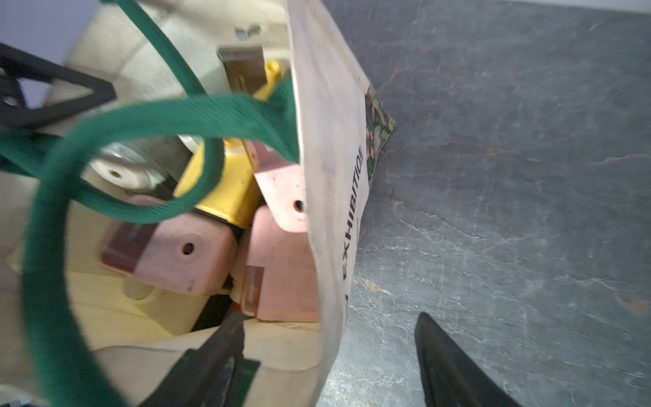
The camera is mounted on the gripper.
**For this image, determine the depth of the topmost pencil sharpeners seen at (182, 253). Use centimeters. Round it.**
16 cm from the camera.

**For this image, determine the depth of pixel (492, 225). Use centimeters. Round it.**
25 cm from the camera.

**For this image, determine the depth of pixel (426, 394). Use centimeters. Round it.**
9 cm from the camera.

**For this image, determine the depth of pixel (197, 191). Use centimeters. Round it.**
14 cm from the camera.

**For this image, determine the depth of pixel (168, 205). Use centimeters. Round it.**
14 cm from the camera.

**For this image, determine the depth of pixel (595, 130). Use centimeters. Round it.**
24 cm from the camera.

